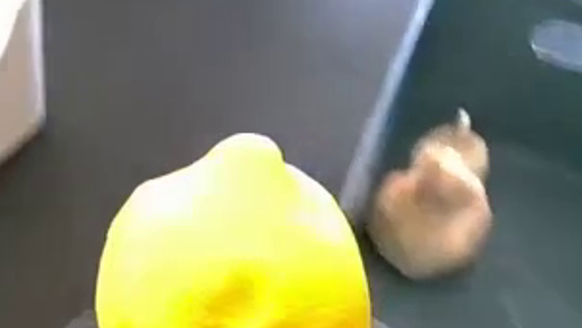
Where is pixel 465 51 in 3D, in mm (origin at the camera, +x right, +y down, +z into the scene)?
(76, -50, 312)

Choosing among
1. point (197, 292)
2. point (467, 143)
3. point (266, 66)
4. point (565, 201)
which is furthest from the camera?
point (266, 66)

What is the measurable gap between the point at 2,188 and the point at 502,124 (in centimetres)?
23.9

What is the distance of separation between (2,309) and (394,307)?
0.522ft

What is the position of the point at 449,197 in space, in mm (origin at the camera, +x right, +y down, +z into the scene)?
(58, 13, 251)

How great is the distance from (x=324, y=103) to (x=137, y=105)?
0.317 feet

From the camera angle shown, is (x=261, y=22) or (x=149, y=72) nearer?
(x=149, y=72)

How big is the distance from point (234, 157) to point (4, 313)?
0.596 ft

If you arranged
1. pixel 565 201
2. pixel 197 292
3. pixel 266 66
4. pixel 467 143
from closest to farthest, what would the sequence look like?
1. pixel 197 292
2. pixel 467 143
3. pixel 565 201
4. pixel 266 66

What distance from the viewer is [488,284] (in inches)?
10.89

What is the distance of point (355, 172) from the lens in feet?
0.69

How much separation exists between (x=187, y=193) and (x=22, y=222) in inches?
7.77

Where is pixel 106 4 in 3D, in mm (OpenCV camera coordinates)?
(-109, -94, 367)

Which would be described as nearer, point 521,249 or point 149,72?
point 521,249

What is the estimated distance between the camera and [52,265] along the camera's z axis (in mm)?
249

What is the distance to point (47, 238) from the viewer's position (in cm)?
25.7

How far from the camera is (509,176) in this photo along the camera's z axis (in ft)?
1.05

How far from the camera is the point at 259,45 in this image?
0.36 metres

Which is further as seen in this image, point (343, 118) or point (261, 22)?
point (261, 22)

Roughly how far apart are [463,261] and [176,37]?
0.20m

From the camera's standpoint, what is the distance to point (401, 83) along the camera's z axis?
0.809ft

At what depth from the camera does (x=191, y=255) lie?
0.09m

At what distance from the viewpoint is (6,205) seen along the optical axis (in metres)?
0.26
